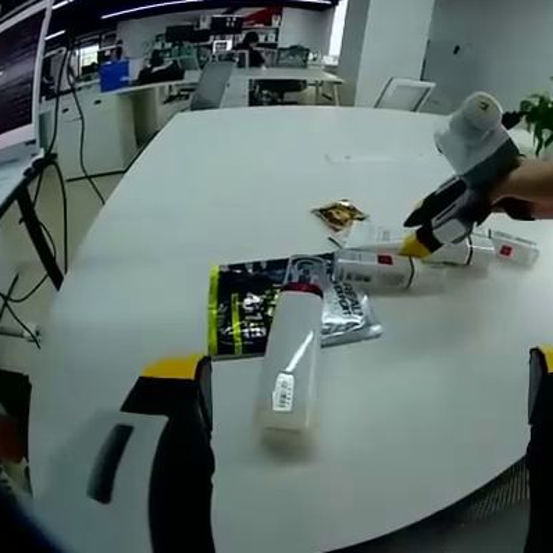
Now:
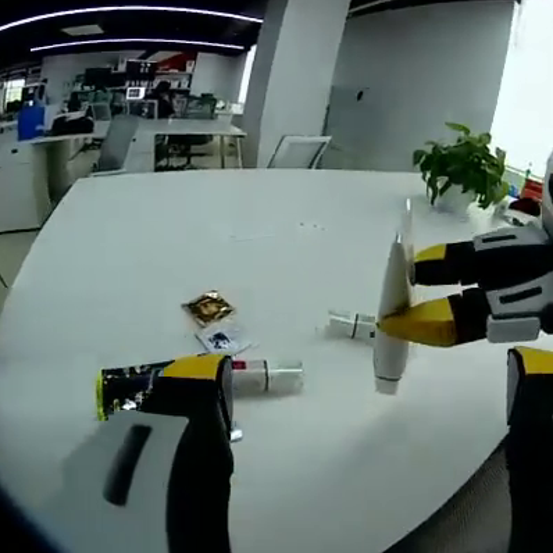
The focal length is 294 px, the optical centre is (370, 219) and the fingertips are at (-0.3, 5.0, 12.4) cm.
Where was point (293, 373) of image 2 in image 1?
[437, 273]
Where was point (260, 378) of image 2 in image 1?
[405, 274]
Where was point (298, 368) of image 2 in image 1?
[441, 269]
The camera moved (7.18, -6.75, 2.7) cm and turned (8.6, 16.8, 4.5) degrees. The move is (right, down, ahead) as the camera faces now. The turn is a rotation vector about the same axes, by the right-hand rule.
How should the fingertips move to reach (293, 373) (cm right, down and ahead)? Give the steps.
Match in image 1: (437, 273)
Lens distortion: too large to triangulate
Depth ≈ 28.1 cm
Right of the camera ≈ -8.4 cm
Down from the camera ≈ 16.7 cm
From the fingertips = (right, down, depth) - fingertips = (-8.4, 16.7, 28.1) - (-0.3, 5.0, 12.4) = (-8.1, 11.7, 15.7) cm
Between the fingers? no
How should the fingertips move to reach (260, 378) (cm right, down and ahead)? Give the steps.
Match in image 1: (405, 274)
Lens distortion: too large to triangulate
Depth ≈ 26.1 cm
Right of the camera ≈ -11.6 cm
Down from the camera ≈ 16.7 cm
From the fingertips = (right, down, depth) - fingertips = (-11.6, 16.7, 26.1) - (-0.3, 5.0, 12.4) = (-11.3, 11.7, 13.7) cm
Between the fingers? no
